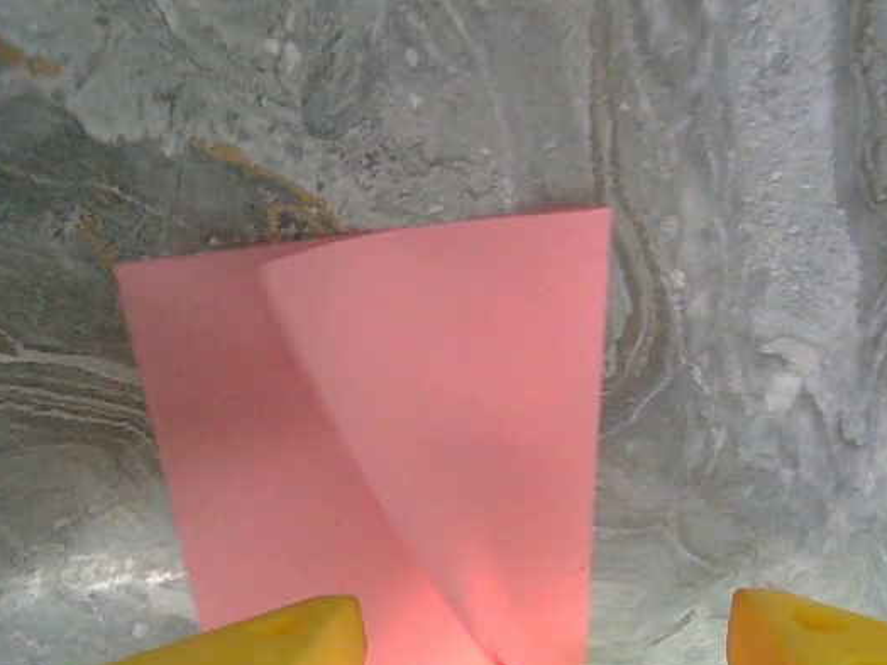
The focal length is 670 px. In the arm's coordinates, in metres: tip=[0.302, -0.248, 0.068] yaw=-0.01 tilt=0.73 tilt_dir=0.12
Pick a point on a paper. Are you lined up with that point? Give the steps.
Paper: pixel (376, 403)
Spot straight below the gripper: (358, 482)
Error right in the image ≈ 0.006 m
Error up in the image ≈ 0.016 m
Image right, in the arm's axes = (cos(yaw), sin(yaw)) = (cos(-0.01), sin(-0.01)) = (1.000, -0.010)
Image up, in the arm's axes = (-sin(yaw), cos(yaw)) = (0.010, 1.000)
Move = error right · image right + error up · image up = 0.006 · (1.000, -0.010) + 0.016 · (0.010, 1.000) = (0.006, 0.016) m
New position = tip + move = (0.302, -0.248) + (0.006, 0.016) = (0.308, -0.232) m
Distance to move = √(0.006² + 0.016²) = 0.017 m
Lined up (within 0.02 m)? 0.017 < 0.02, so yes
